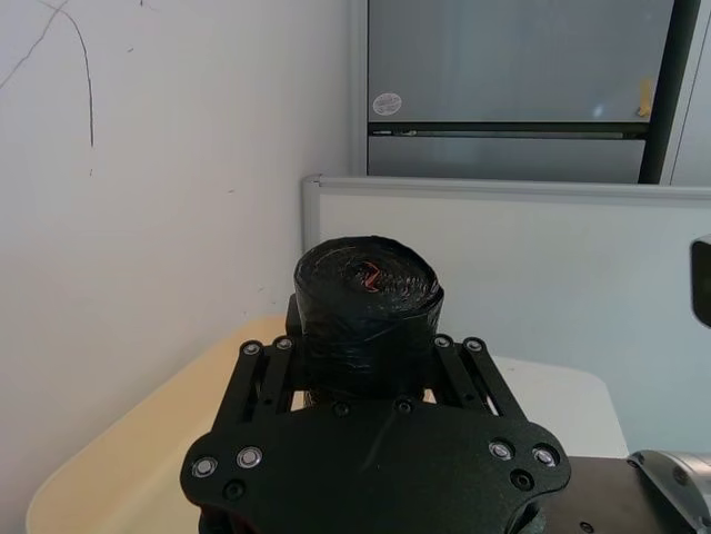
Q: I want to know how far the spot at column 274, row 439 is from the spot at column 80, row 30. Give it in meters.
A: 0.389 m
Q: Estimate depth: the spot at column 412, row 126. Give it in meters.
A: 1.061 m
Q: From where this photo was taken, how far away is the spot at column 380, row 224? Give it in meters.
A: 0.795 m
